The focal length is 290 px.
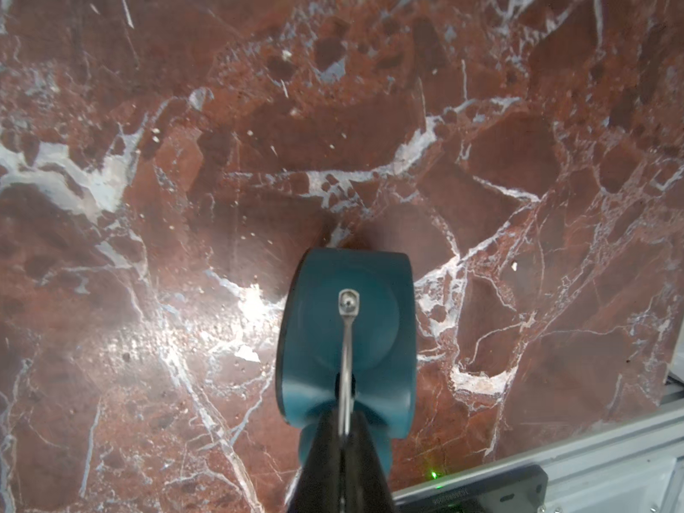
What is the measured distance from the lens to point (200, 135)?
149 mm

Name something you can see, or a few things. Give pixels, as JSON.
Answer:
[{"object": "thin metal strip", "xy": [345, 355]}, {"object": "dark-teal rounded plastic alarm", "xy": [316, 338]}]

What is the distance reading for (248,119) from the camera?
0.15 m

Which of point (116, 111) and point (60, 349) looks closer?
point (116, 111)

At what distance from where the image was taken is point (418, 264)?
0.20 meters

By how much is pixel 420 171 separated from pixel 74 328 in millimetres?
217

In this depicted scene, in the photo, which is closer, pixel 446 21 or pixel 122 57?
pixel 122 57

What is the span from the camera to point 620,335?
262 mm

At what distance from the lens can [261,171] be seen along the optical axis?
0.525ft

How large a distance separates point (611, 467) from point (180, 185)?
47.0cm

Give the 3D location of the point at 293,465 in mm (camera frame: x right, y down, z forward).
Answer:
(-37, 146, 214)

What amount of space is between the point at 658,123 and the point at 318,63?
9.95 inches

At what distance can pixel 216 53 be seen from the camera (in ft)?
0.47

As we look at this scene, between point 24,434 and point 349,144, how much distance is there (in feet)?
0.81

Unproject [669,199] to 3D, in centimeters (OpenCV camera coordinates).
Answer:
(26.5, -4.3, 23.5)

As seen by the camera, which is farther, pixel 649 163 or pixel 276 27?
pixel 649 163

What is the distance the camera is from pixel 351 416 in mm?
89

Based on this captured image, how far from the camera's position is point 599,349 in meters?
0.26
